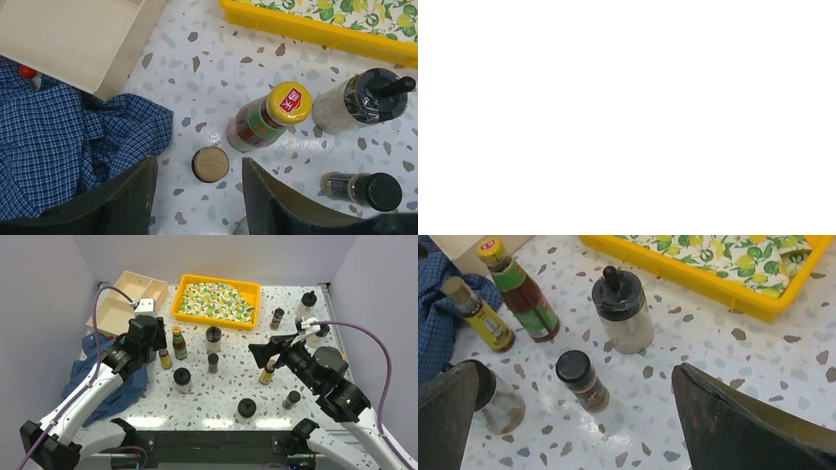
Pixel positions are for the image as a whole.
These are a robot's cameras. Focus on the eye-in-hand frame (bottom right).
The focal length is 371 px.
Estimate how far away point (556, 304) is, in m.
0.609
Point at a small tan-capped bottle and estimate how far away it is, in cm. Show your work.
Pixel: (480, 317)
Endpoints: (468, 323), (488, 304)
Span in pixels = sqrt((488 - 468)^2 + (323 - 304)^2) = 28 px
Actual span ≈ 3.8 cm
Distance = focal length * actual span / span in pixels = 371 * 3.8 / 28 = 50.4 cm
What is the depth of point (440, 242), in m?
0.795
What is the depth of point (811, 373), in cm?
43.5
